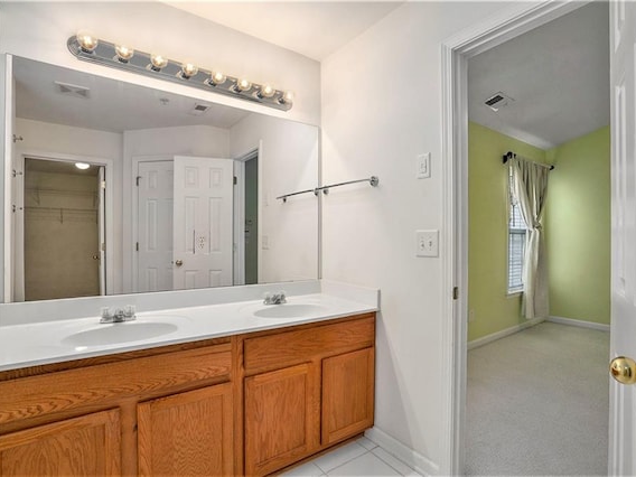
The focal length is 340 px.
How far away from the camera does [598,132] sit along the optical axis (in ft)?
14.0

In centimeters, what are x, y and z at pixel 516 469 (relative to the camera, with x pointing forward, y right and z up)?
(169, 100, -116)

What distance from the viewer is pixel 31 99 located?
1.53m

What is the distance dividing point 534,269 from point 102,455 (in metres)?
4.67

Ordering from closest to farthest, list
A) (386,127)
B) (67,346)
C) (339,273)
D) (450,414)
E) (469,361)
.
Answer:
(67,346)
(450,414)
(386,127)
(339,273)
(469,361)

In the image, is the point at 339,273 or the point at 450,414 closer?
the point at 450,414

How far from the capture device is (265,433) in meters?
1.54

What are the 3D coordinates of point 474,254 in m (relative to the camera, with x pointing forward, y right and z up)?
(3.55, 1.65, -0.17)

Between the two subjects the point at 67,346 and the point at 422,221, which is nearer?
the point at 67,346

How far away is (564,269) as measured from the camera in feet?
15.1

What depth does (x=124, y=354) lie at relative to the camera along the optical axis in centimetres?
123

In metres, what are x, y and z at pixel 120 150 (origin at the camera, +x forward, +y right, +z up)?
(1.77, -1.03, 0.46)

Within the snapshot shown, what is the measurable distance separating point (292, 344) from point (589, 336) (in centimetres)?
418

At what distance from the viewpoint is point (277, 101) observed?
214 cm

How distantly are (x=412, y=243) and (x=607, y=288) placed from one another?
13.0 ft

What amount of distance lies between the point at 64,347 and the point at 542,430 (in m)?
2.52

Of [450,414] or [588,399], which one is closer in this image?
[450,414]

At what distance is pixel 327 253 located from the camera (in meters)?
2.29

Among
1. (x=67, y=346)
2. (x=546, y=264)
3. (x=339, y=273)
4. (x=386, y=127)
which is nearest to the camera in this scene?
(x=67, y=346)

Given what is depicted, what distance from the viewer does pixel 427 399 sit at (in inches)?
65.1

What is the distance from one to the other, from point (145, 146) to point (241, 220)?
671 millimetres

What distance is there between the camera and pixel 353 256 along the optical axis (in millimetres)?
2096

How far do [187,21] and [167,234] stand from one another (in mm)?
1169
